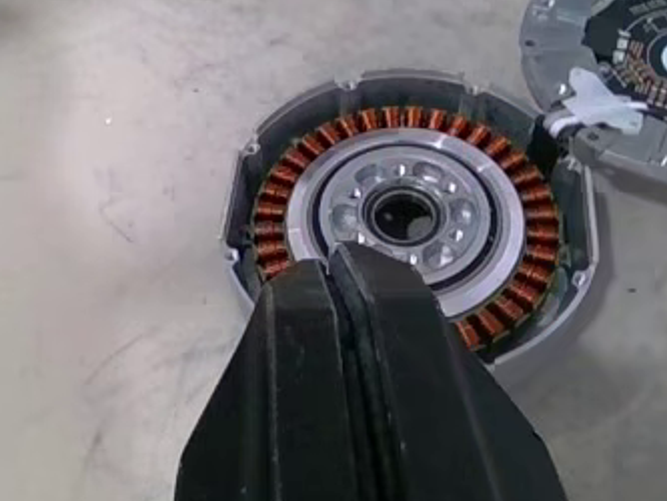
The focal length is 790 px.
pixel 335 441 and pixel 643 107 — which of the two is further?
pixel 643 107

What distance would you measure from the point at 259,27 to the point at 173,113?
4.9 centimetres

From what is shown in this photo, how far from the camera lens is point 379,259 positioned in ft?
0.293

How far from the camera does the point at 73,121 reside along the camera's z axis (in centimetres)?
25.9

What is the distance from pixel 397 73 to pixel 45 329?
125mm

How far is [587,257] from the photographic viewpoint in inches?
7.60

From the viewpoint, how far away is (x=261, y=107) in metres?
0.260

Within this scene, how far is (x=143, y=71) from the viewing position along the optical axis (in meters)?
0.270

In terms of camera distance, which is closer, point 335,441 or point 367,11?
point 335,441

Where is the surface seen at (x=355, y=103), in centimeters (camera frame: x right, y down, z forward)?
(0.6, -4.3, 23.0)

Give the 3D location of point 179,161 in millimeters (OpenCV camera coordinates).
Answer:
(-49, -28, 248)

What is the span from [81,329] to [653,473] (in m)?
0.151

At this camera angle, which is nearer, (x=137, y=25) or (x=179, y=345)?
(x=179, y=345)

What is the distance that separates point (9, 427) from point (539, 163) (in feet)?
0.521

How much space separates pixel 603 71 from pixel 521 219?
0.178 ft

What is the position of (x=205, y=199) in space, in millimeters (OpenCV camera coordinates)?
(-40, -16, 241)

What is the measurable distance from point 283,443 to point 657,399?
0.165 metres

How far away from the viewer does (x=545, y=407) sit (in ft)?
0.664

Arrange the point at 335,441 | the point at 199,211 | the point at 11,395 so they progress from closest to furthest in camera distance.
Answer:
1. the point at 335,441
2. the point at 11,395
3. the point at 199,211

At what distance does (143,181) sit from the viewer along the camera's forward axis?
244 mm

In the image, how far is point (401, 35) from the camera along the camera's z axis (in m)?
0.275

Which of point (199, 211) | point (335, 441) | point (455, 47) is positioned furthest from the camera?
point (455, 47)

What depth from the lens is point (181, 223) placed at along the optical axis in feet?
0.775
